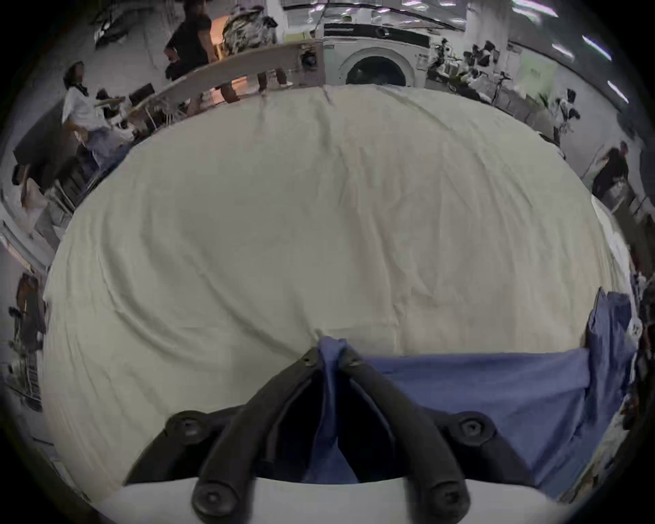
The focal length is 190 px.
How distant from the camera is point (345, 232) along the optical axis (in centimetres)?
14.1

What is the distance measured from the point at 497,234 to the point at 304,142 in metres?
0.234

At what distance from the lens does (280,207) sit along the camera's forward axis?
0.155 meters

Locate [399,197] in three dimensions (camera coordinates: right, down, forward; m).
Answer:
(0.063, -0.057, 0.156)

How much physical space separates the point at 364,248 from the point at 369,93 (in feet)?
1.409

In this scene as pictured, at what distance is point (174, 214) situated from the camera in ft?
0.532

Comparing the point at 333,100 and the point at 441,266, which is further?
the point at 333,100

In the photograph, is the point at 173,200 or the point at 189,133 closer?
the point at 173,200

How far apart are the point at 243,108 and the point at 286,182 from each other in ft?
1.191

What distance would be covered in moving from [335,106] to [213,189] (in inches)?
10.45

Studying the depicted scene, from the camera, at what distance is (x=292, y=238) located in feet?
0.461

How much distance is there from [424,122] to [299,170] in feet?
0.787

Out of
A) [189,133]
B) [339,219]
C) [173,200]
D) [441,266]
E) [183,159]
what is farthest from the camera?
[189,133]

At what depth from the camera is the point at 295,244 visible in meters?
0.138

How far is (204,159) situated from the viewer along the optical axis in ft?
0.700

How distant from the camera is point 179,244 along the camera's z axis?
144 mm

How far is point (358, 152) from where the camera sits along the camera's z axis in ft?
0.625

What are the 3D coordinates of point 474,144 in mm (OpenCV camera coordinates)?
(232, -188, 213)

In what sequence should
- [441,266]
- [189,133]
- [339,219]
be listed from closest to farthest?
[441,266] < [339,219] < [189,133]

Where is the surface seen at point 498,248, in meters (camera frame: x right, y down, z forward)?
(0.153, -0.013, 0.130)

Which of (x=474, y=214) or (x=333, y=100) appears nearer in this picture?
(x=474, y=214)

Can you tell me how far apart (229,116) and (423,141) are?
1.292 feet

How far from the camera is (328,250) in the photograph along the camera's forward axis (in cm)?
13.4
